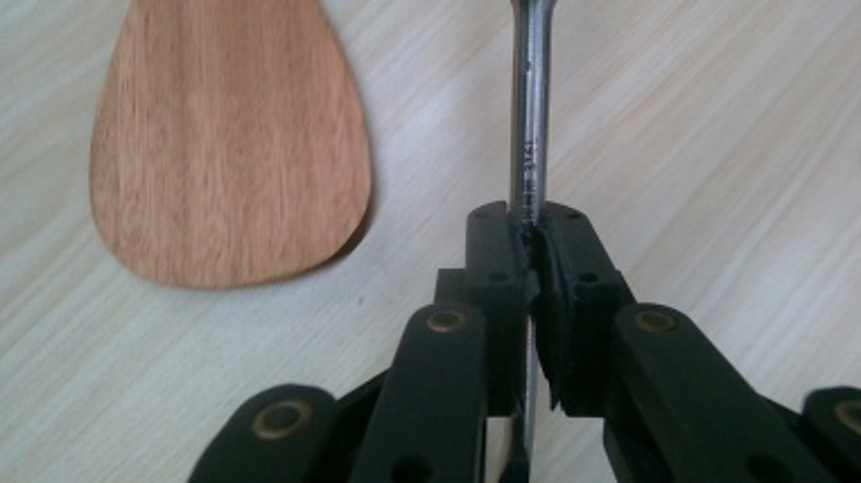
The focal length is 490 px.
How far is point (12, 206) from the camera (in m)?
0.14
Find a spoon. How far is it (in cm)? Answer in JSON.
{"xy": [529, 111], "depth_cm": 9.0}
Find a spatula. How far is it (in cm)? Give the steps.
Pixel: (229, 125)
Edges: (96, 115), (364, 115)
Size in the image = 364 - 96 = 268 px
Actual size ≈ 7.5 cm
Depth = focal length * actual size / size in the image = 490 * 7.5 / 268 = 13.7 cm
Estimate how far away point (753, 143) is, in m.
0.16
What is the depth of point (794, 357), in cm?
15.2
